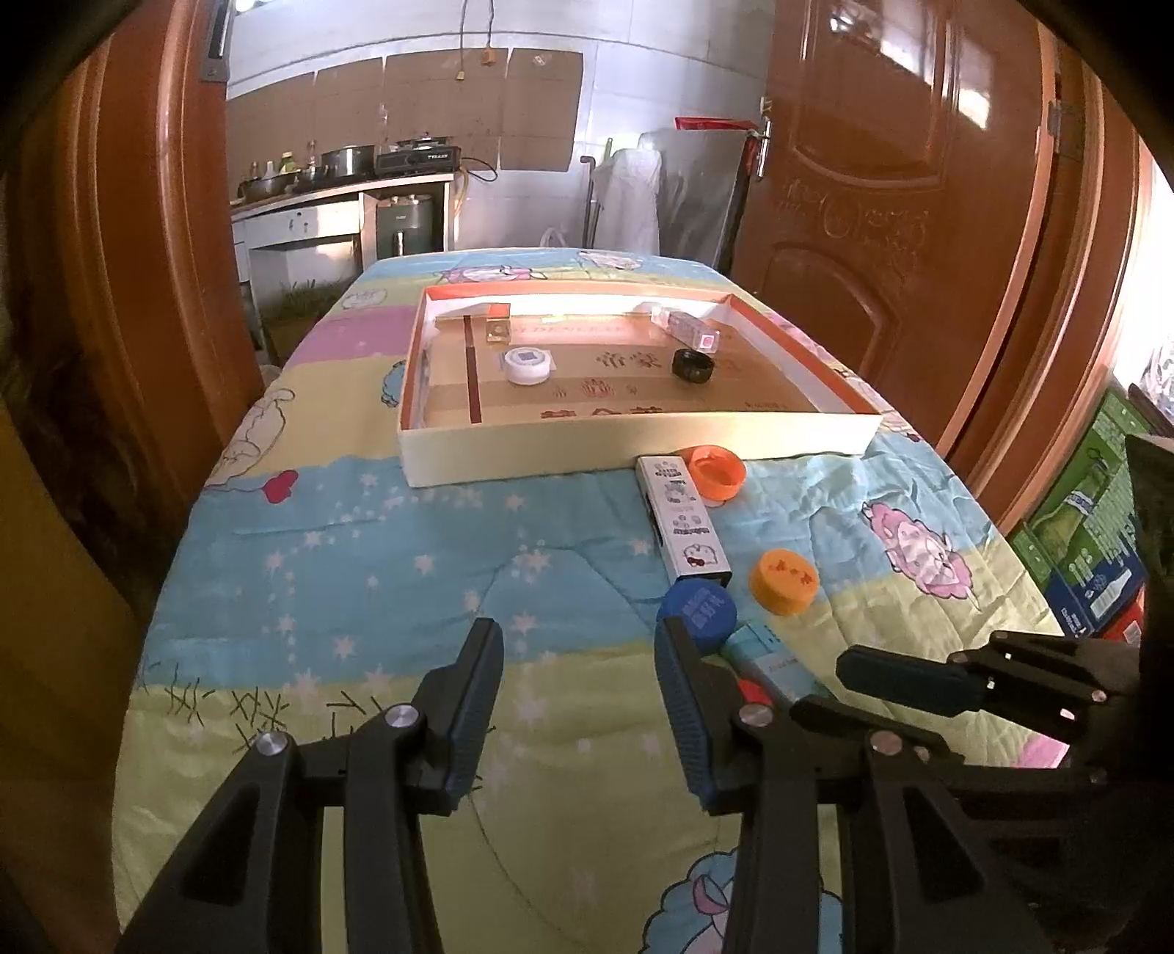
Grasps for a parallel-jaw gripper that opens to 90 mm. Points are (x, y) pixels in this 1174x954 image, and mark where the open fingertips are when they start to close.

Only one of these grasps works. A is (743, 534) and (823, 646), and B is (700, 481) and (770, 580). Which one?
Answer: A

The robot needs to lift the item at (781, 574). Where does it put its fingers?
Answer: [[735, 553], [825, 620]]

